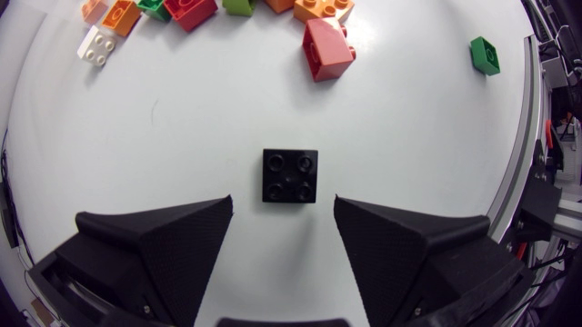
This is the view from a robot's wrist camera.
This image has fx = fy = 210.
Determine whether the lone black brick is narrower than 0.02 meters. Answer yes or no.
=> No.
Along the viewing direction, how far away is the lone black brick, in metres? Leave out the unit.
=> 0.117
